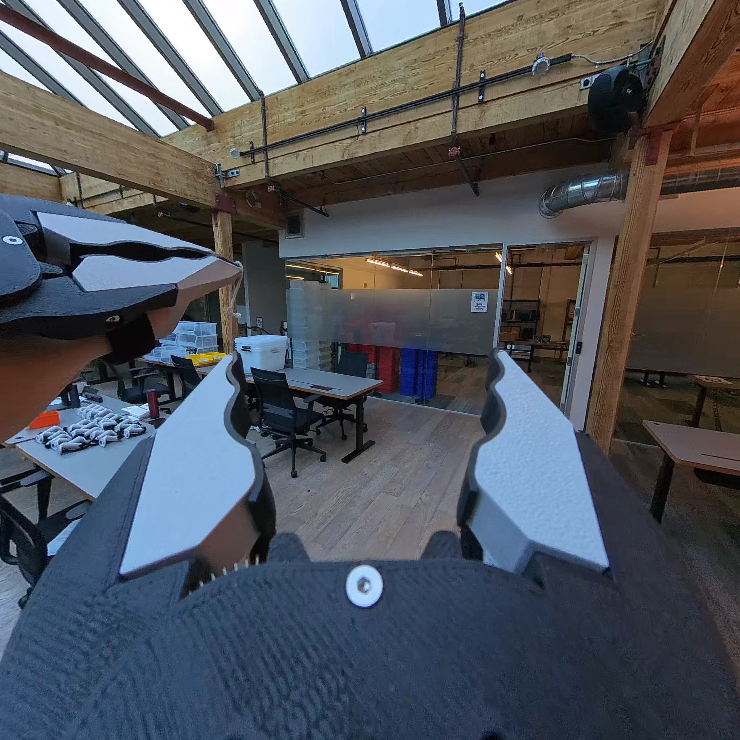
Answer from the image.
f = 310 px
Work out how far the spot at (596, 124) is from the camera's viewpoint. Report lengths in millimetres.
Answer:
2255
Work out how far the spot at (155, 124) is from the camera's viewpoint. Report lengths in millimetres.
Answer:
4916
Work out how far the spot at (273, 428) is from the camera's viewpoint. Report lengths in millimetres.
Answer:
3035
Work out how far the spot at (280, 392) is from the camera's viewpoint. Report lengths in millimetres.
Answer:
2815
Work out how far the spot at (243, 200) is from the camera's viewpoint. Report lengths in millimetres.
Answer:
4739
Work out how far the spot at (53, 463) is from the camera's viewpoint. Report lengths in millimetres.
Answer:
1650
